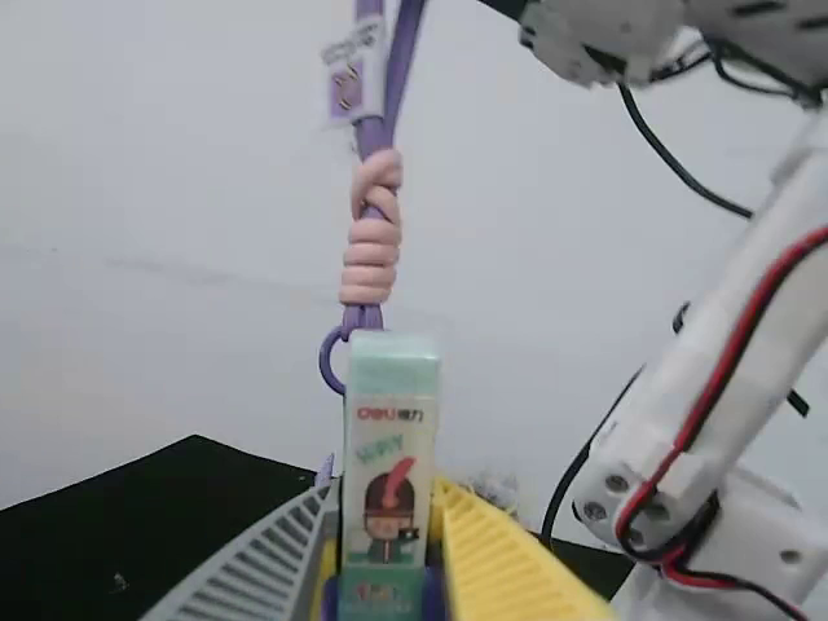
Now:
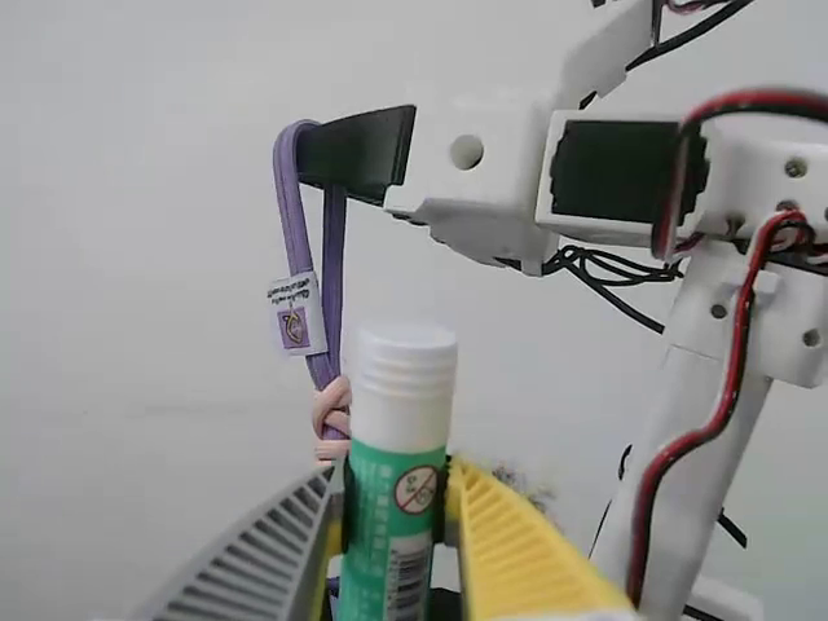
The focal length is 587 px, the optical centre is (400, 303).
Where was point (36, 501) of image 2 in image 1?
out of view
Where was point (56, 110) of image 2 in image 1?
out of view
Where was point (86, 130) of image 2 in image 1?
out of view
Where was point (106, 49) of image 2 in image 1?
out of view
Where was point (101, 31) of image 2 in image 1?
out of view
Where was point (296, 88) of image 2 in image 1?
out of view
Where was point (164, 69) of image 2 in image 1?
out of view
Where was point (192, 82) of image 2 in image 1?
out of view
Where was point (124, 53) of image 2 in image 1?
out of view
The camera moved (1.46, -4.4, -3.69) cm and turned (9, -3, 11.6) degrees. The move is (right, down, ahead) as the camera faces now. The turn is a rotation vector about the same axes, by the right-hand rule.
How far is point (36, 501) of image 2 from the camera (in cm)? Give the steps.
Match in image 1: out of view, so can't triangulate
Depth by eye ≈ 105.1 cm
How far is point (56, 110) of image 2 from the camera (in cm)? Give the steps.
Match in image 1: out of view, so can't triangulate
Depth by eye ≈ 100.6 cm
